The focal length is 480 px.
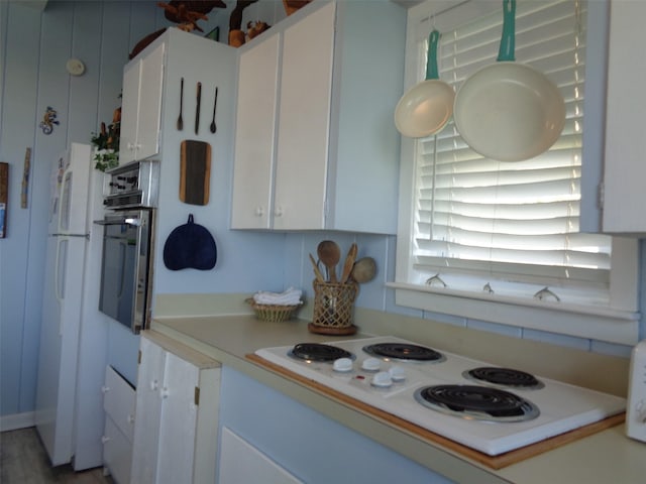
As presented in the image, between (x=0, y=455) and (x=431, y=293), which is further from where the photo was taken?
(x=0, y=455)

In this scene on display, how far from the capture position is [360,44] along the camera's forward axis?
173 cm

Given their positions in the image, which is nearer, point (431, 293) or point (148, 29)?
point (431, 293)

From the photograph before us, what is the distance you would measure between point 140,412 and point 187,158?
1112 millimetres

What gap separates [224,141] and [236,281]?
683 mm

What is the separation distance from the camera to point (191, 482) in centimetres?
159

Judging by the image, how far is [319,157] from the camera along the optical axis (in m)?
1.74

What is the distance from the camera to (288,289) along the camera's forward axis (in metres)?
2.32

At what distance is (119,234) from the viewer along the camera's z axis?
2.38m

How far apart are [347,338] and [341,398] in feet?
2.48

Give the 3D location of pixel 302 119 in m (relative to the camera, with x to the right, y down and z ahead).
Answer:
(-0.08, -0.47, 1.84)

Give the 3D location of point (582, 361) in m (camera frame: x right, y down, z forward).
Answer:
(0.69, 0.32, 1.27)

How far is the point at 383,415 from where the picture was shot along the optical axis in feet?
3.27

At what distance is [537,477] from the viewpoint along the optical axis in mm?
759

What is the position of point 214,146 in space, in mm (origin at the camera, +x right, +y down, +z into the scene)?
(-513, -451, 2279)

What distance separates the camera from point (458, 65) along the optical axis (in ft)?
5.57

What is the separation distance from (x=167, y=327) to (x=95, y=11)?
2645mm

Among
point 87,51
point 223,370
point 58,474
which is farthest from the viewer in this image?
point 87,51

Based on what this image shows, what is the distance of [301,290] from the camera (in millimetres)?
2340

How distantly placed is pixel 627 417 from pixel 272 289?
5.79ft

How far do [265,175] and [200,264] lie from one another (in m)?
0.51

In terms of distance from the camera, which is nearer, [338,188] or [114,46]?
[338,188]

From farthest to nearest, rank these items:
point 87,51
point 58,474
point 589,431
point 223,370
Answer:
1. point 87,51
2. point 58,474
3. point 223,370
4. point 589,431
